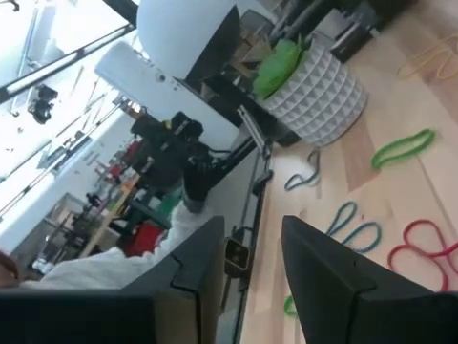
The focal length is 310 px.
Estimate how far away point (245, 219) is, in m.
0.611
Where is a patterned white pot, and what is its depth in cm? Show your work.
Position in the image: (320, 100)
Endpoints: (294, 130), (343, 66)
Size in the image = sqrt((343 - 294)**2 + (130 - 66)**2) = 81 px
True size ~ 12.3 cm
Distance from the camera = focal length * true size / size in the image = 310 * 12.3 / 81 = 47.1 cm
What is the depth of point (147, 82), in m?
3.697
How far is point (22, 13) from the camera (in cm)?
308.4
